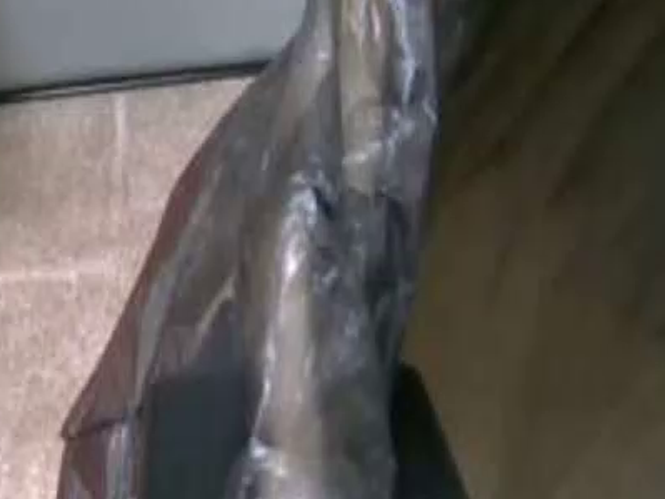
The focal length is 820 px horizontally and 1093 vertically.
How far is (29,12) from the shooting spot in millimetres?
961

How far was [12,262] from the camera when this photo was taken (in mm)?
811

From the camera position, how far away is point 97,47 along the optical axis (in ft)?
3.29

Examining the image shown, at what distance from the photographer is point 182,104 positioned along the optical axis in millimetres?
1016

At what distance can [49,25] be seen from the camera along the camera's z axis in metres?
0.98

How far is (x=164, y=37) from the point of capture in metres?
1.02

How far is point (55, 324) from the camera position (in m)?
0.76

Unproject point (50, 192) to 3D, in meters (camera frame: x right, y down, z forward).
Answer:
(-0.312, -0.048, 0.889)

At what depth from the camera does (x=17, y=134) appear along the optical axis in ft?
3.14

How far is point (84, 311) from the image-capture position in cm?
77.4
